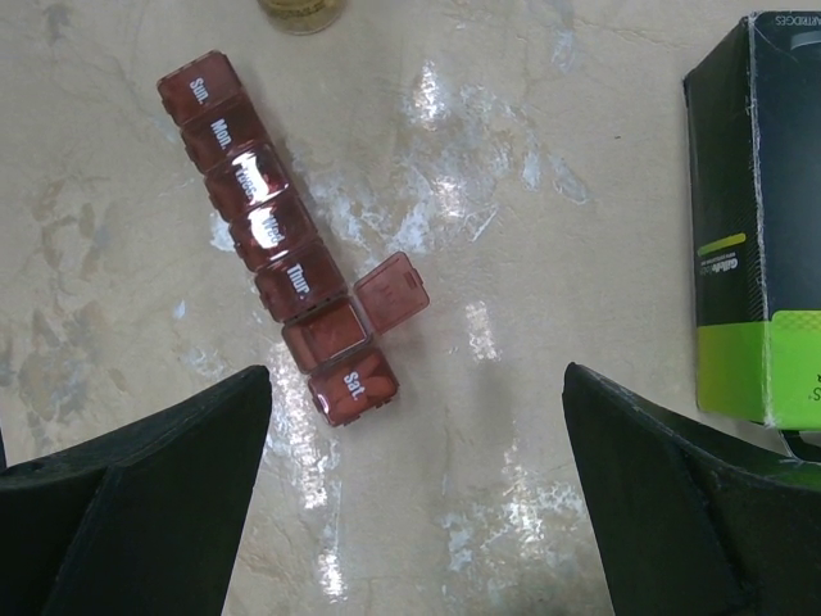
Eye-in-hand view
[request] If the gripper's fingertips are the origin and the axes are the camera's (x right, y down, z forward), what are the bottle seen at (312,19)'s coordinates in cm?
[reply] -5.9, -18.3, 13.0
